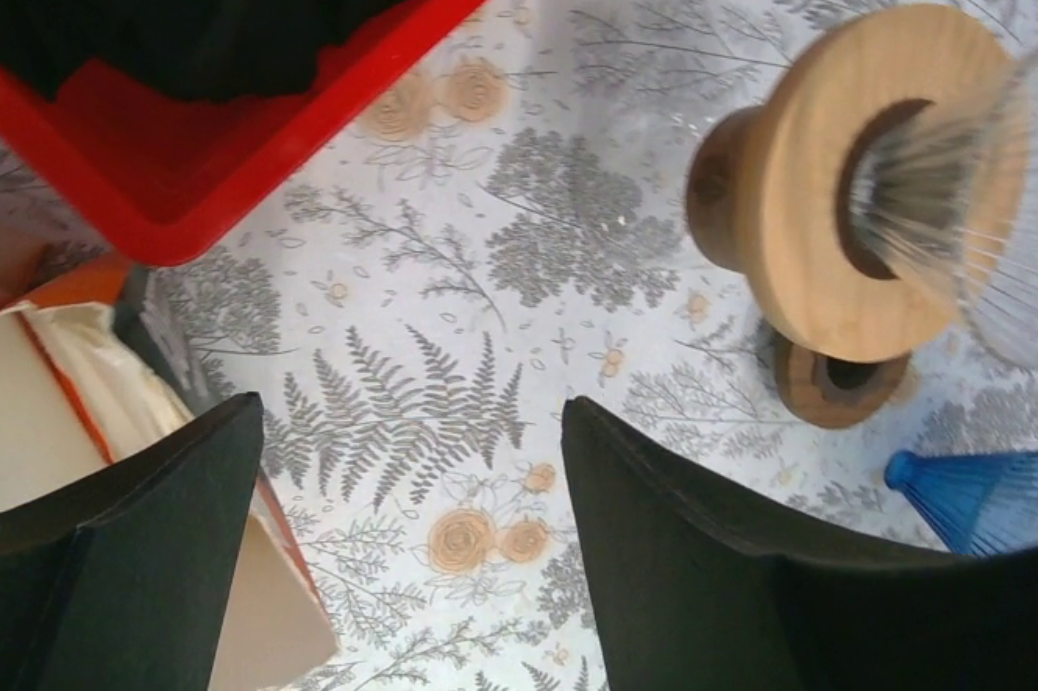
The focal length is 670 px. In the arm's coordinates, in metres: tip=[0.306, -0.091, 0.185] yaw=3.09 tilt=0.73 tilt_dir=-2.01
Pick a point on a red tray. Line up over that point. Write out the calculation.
Red tray: pixel (164, 167)
Going straight down, the gripper lands at: (294, 289)
Offset right in the picture ≈ -0.054 m
Offset up in the picture ≈ 0.055 m
Picture right, in the arm's axes = (cos(yaw), sin(yaw)) = (cos(3.09), sin(3.09)) = (-0.999, 0.052)
Picture up, in the arm's axes = (-sin(yaw), cos(yaw)) = (-0.052, -0.999)
Move = offset right · picture right + offset up · picture up = -0.054 · (-0.999, 0.052) + 0.055 · (-0.052, -0.999) = (0.051, -0.058) m
New position = tip + move = (0.306, -0.091) + (0.051, -0.058) = (0.357, -0.149) m
Length of the move = √(0.051² + (-0.058)²) = 0.077 m
Lined up before moving (within 0.02 m)? 0.077 ≥ 0.02, so no
